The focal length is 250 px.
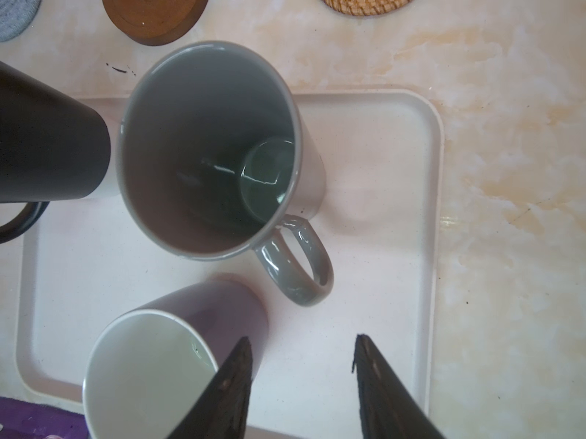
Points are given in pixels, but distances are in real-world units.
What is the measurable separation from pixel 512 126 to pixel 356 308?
17.1cm

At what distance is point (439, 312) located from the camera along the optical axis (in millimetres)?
185

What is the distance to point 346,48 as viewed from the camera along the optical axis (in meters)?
0.195

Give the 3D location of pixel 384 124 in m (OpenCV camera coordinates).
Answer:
(0.072, -0.070, 0.187)

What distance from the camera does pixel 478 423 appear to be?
0.181 meters

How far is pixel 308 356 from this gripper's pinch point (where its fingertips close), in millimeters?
124

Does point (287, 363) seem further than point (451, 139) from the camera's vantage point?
Yes

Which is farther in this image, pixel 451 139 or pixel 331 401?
pixel 331 401

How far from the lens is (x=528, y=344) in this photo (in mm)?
172

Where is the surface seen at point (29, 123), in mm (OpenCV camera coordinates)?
(-154, -53, 148)

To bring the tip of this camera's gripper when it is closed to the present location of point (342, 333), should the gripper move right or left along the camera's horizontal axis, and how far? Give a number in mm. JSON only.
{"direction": "right", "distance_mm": 37}

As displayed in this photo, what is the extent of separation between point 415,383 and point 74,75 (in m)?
0.410

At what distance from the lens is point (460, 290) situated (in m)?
0.181

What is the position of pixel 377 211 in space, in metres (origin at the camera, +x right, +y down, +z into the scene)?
(0.066, -0.006, 0.190)

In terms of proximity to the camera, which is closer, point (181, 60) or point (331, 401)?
point (181, 60)

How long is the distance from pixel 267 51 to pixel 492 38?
0.570ft

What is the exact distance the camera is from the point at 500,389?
0.177 meters

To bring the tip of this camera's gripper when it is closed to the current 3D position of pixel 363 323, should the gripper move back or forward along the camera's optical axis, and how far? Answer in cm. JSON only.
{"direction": "forward", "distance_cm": 9.9}

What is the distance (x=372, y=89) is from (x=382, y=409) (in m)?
0.195

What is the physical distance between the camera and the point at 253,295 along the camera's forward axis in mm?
211

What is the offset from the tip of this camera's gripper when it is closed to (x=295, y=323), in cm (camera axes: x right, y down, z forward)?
(0.0, 3.3, 11.1)

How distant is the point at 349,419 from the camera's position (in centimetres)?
19.9

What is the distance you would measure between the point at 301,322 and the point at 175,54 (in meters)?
0.186

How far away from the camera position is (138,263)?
240mm

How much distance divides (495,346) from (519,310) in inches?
1.20
